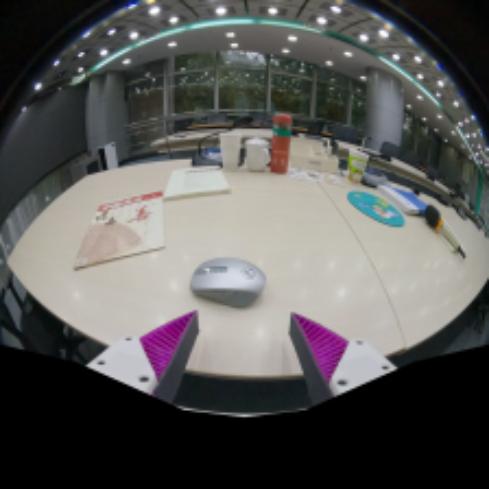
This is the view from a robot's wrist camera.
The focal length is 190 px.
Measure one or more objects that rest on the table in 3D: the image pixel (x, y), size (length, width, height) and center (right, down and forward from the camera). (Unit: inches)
1. silver computer mouse: [234, 282]; [3.6, 2.2, 1.3]; [-0.9, 2.0, 9.7] in

